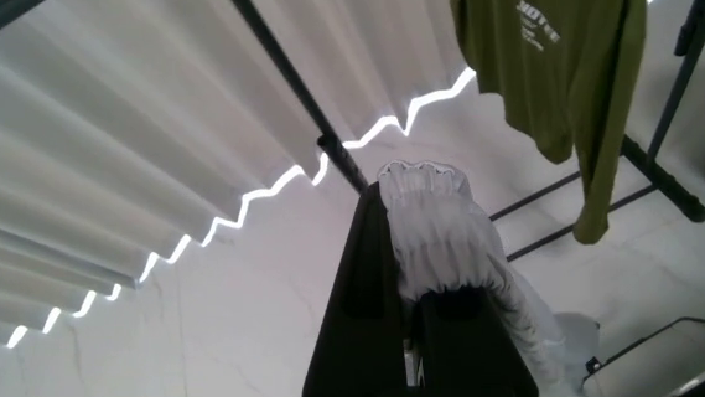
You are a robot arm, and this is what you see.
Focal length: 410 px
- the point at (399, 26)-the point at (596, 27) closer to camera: The point at (596, 27)
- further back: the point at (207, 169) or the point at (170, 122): The point at (207, 169)
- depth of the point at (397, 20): 4.2 ft
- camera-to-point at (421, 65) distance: 4.8 ft
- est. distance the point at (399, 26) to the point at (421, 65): 0.6 ft
